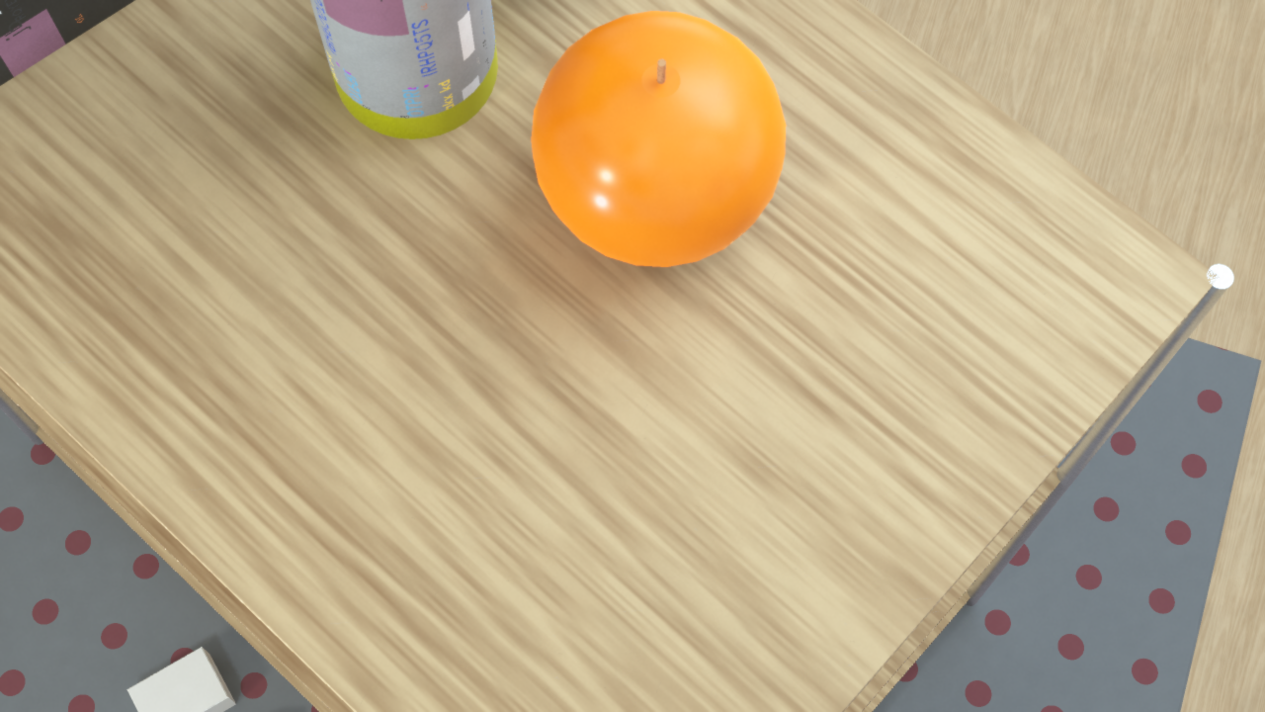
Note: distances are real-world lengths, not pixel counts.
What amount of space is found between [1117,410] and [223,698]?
513mm

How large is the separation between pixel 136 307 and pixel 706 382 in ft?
0.613

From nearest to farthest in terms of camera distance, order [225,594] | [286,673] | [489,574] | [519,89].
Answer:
1. [489,574]
2. [519,89]
3. [225,594]
4. [286,673]

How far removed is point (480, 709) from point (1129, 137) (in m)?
1.513

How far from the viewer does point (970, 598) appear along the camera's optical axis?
99.2 cm

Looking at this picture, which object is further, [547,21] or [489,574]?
[547,21]

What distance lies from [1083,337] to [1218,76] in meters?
1.457

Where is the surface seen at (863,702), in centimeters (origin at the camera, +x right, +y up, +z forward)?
(9.7, -14.6, 75.2)

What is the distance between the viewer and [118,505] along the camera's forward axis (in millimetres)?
1006

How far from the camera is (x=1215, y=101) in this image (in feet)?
6.269

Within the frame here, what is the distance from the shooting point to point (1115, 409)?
701mm

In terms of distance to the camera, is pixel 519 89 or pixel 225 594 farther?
pixel 225 594

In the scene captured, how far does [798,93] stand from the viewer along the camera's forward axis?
61.2 cm

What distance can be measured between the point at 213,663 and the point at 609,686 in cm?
50.7

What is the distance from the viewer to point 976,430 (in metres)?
0.568

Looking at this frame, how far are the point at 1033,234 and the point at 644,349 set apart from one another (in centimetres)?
13.6

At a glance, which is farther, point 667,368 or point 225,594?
point 225,594

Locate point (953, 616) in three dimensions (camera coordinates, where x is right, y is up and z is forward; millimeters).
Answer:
(177, -144, 986)

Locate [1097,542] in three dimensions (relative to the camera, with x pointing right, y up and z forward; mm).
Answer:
(266, -106, 1019)

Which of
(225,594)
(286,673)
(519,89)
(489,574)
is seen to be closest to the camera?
(489,574)

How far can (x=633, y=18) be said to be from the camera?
548 mm

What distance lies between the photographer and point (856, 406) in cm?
57.0

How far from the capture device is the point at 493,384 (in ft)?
1.877
